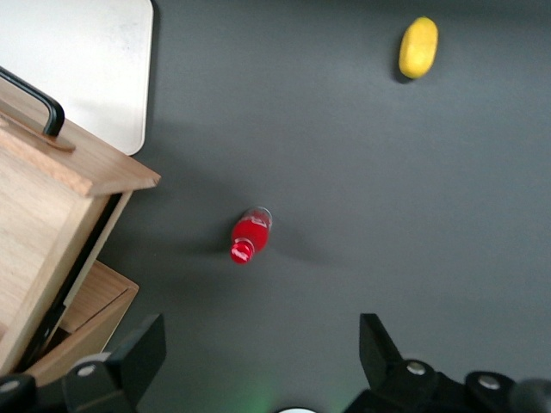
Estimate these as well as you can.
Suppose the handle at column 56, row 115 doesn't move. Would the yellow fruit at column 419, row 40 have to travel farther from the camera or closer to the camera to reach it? closer
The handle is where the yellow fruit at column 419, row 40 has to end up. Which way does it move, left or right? left
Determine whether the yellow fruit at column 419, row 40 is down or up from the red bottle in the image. up
